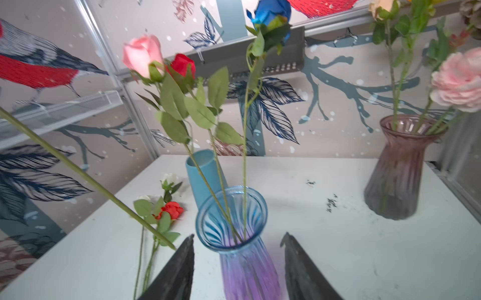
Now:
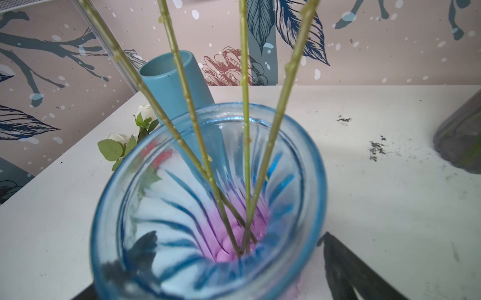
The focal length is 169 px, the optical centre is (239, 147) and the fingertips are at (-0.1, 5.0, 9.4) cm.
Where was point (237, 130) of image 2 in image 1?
[240, 197]
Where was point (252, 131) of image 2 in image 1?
[246, 197]
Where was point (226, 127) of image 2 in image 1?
[235, 196]
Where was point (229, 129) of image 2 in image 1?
[236, 196]
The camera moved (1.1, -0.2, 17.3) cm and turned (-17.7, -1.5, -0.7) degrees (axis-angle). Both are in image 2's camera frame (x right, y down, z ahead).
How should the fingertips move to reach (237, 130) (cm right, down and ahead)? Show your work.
Same point in image 1: (240, 197)
Lens distortion: small, but non-square pixels can throw off triangulation
Estimated depth ≈ 10.6 cm
Right of the camera = (x - centre x) · depth / focal length = (237 - 239) · 10.6 / 169 = -0.1 cm
Down from the camera = (y - centre y) · depth / focal length = (130 - 147) · 10.6 / 169 = -1.1 cm
From the fingertips = (right, down, depth) - fingertips = (-0.1, -1.1, 10.6) - (-0.1, 5.0, 9.4) = (0.0, -6.1, 1.2) cm
Between the fingers? no
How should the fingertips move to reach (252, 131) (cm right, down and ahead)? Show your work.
Same point in image 1: (246, 197)
Lens distortion: small, but non-square pixels can throw off triangulation
Estimated depth ≈ 10.1 cm
Right of the camera = (x - centre x) · depth / focal length = (252 - 239) · 10.1 / 169 = 0.8 cm
Down from the camera = (y - centre y) · depth / focal length = (131 - 147) · 10.1 / 169 = -1.0 cm
From the fingertips = (right, down, depth) - fingertips = (0.8, -1.0, 10.1) - (-0.1, 5.0, 9.4) = (0.9, -6.0, 0.7) cm
Between the fingers? no
